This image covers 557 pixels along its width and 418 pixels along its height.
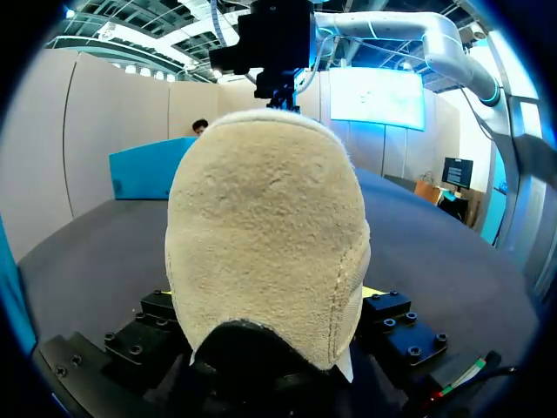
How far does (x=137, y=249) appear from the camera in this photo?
0.187 m

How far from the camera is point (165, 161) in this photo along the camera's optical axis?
0.351m

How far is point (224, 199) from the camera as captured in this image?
0.050 m

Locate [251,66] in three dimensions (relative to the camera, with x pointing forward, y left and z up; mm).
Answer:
(140, 25, 147)

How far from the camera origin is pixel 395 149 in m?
1.681

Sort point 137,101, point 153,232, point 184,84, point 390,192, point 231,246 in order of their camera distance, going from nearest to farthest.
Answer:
point 231,246 → point 153,232 → point 390,192 → point 137,101 → point 184,84

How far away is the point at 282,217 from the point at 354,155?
86.91 inches

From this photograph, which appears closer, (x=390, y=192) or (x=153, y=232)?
(x=153, y=232)

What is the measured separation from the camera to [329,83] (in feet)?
5.945

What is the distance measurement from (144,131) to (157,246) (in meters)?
2.201

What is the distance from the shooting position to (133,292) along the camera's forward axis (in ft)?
0.399

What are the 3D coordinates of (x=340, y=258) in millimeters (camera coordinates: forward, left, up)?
(52, -19, -13)

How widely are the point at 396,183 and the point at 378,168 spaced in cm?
68.7

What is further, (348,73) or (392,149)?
(392,149)

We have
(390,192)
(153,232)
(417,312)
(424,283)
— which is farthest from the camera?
(390,192)

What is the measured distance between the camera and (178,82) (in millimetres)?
1801

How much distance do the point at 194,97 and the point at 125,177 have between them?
243.6cm

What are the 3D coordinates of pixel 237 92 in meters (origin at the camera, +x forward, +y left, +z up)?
(2.239, 0.585, 1.767)

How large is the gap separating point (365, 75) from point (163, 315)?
7.305 feet

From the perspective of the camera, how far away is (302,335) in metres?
0.047

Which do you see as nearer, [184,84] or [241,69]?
[241,69]

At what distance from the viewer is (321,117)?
202.6cm

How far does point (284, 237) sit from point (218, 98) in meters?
3.086
